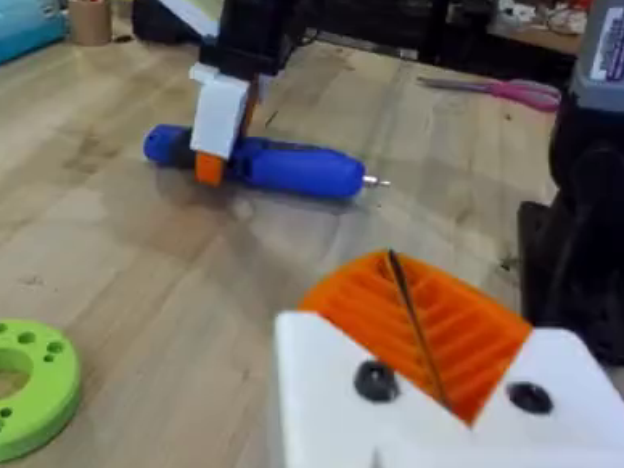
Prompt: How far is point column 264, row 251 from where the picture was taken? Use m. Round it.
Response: 0.47

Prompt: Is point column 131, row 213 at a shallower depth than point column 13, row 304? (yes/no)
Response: no

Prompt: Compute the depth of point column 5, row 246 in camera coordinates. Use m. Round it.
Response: 0.42

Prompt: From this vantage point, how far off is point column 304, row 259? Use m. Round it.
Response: 0.47

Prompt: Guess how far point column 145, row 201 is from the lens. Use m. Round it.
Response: 0.50

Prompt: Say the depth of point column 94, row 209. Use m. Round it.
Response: 0.48

